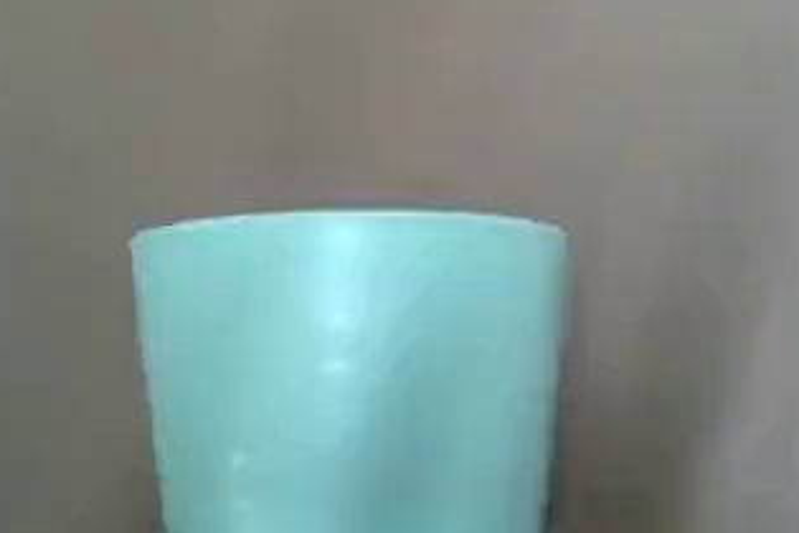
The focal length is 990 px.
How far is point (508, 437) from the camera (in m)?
0.147
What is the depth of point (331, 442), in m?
0.136
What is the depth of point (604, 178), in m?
0.204
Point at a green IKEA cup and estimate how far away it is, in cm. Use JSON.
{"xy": [351, 366], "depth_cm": 13.4}
